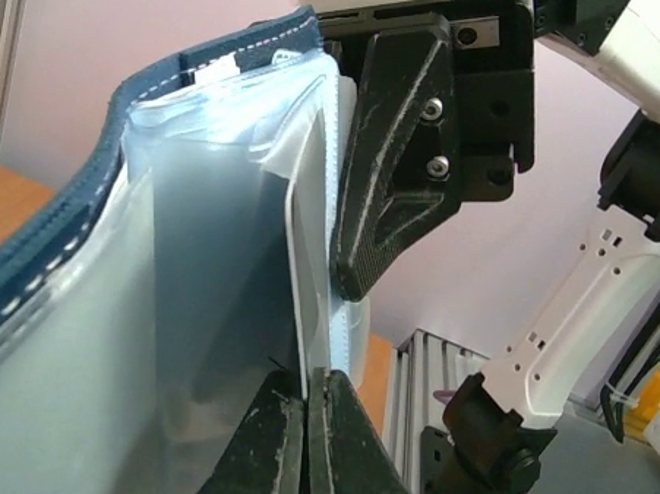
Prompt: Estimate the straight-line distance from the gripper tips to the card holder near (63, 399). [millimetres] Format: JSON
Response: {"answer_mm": 38}

